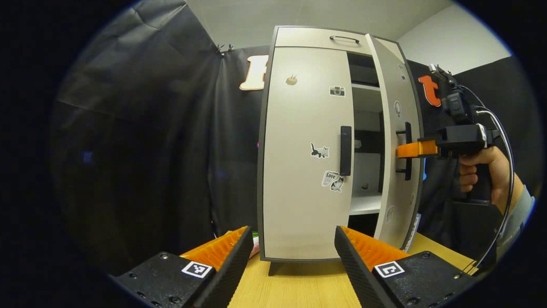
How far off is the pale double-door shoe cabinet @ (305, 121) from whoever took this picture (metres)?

0.440 metres

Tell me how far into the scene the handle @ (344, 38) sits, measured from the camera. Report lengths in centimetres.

44.5 centimetres

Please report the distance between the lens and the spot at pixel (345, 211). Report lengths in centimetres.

42.2 centimetres

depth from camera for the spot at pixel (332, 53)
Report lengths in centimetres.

44.8 centimetres

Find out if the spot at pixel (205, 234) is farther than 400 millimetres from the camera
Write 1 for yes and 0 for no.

1

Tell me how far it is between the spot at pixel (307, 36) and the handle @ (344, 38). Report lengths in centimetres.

14.2 centimetres

